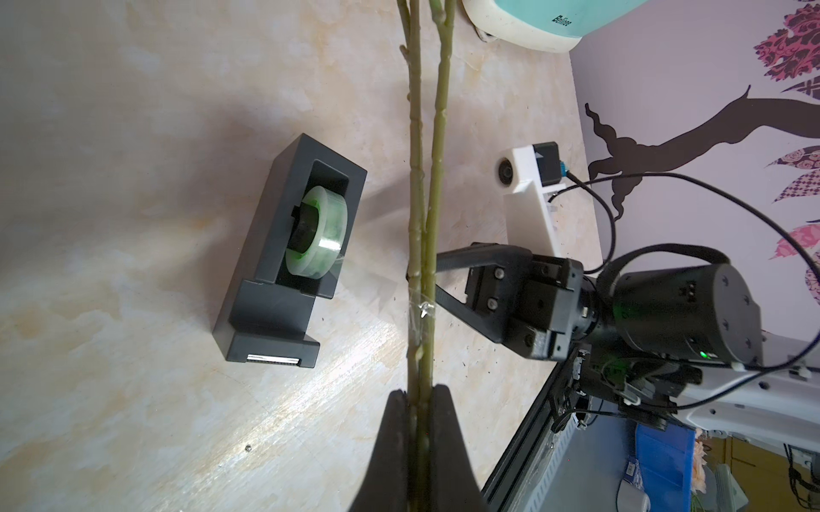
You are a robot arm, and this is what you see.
[request] Suppose the crumpled tape scrap at (421, 310) were placed in the tape dispenser at (283, 261)'s spot. Would it appear smaller in the camera image than it does now?
A) no
B) yes
[reply] B)
[request] Flicking between left and right images of a stereo camera here, which would appear to jump more: the crumpled tape scrap at (421, 310) or the tape dispenser at (283, 261)?
A) the crumpled tape scrap
B) the tape dispenser
[reply] A)
[request] Someone sees this photo reflected in a mirror. Which half, left or right, should they look at to find the tape dispenser at (283, 261)?
A) left
B) right
[reply] B)
[request] If the image were rotated 180 degrees, which side of the crumpled tape scrap at (421, 310) would the tape dispenser at (283, 261) be on, right or left?
A) left
B) right
[reply] B)
